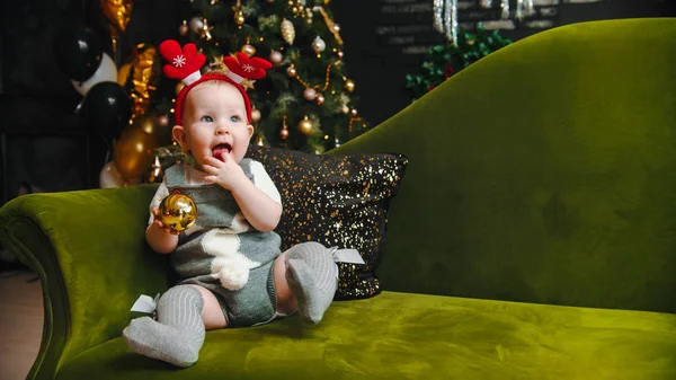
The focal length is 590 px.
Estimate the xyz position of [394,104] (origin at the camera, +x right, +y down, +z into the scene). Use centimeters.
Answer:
(38, -58, 398)

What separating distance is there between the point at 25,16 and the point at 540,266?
13.4ft

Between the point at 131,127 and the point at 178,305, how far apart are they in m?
2.60

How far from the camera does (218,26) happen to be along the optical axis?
3.18 m

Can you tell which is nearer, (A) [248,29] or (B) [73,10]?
(A) [248,29]

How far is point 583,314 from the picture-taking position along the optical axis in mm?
1320

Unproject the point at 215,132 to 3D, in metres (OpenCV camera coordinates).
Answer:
(-0.27, -0.13, 1.31)

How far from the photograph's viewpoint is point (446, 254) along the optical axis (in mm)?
1572

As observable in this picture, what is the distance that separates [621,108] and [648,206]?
0.25 meters

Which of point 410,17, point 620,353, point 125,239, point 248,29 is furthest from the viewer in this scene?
point 410,17

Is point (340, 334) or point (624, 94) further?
point (624, 94)

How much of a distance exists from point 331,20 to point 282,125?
715 millimetres

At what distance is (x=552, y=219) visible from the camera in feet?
4.87

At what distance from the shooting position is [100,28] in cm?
417

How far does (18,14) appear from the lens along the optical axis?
417cm

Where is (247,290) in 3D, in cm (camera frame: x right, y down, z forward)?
(-20, 22, 127)

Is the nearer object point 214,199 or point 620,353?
point 620,353

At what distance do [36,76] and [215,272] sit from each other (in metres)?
3.55

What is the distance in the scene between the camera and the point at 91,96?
10.9ft

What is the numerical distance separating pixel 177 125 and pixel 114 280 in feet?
1.26

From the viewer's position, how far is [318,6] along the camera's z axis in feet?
10.7

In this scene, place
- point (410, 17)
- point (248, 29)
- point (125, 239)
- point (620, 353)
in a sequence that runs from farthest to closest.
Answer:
1. point (410, 17)
2. point (248, 29)
3. point (125, 239)
4. point (620, 353)

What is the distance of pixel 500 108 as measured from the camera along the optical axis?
1.56m
